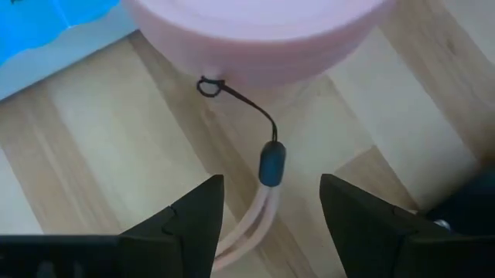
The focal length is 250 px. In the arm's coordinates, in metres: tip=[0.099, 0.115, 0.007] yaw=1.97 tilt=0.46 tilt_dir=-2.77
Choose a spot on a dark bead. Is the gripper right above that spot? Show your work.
Dark bead: at (271, 164)
Spot straight below the gripper: (267, 180)
Gap right in the picture ~ 0.002 m
Gap up in the picture ~ 0.008 m
Picture right, in the arm's axes = (cos(yaw), sin(yaw)) = (cos(1.97), sin(1.97)) = (-0.389, 0.921)
Picture up, in the arm's axes = (-sin(yaw), cos(yaw)) = (-0.921, -0.389)
Move = gap right * picture right + gap up * picture up = 0.002 * (-0.389, 0.921) + 0.008 * (-0.921, -0.389) = (-0.008, -0.001) m
Goal = tip + move = (0.099, 0.115) + (-0.008, -0.001) = (0.091, 0.114) m
Distance to move = sqrt((-0.008)**2 + (-0.001)**2) = 0.008 m
Lined up (within 0.02 m)? 0.008 < 0.02, so yes
